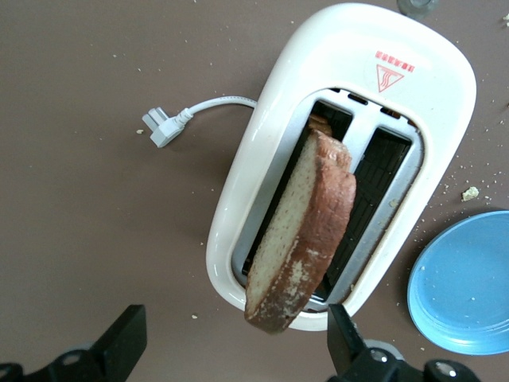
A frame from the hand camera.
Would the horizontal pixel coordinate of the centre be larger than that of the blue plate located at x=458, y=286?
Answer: no
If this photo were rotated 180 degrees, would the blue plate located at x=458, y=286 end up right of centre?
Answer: no
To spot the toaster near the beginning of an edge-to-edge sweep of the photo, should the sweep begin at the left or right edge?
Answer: right
